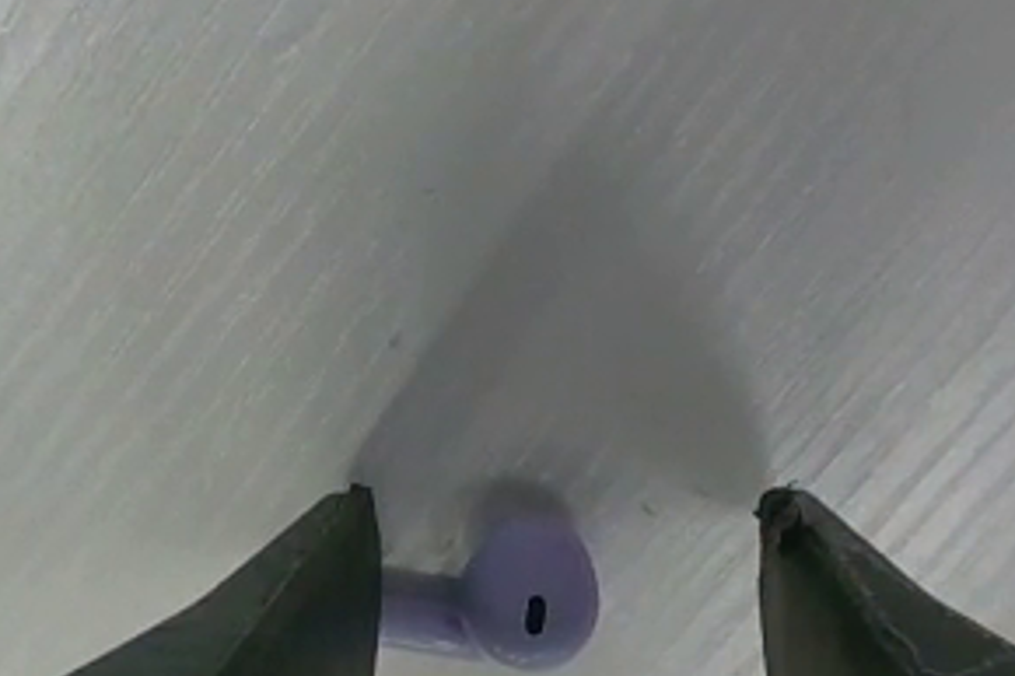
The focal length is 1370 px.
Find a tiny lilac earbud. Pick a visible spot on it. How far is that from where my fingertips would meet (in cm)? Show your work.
Where the fingertips would meet: at (567, 516), depth ≈ 14.9 cm
Tiny lilac earbud: at (519, 604), depth ≈ 15.3 cm
Forward = object depth - fingertip depth = 15.3 - 14.9 = 0.4 cm
Right of the fingertips ≈ -0.5 cm
Down from the fingertips ≈ 1.0 cm
Total distance = √(forward² + right² + down²) = √(0.4² + (-0.5)² + 1.0²) = 1.2 cm
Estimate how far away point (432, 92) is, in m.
0.134
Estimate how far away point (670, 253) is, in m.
0.143
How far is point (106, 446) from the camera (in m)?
0.145
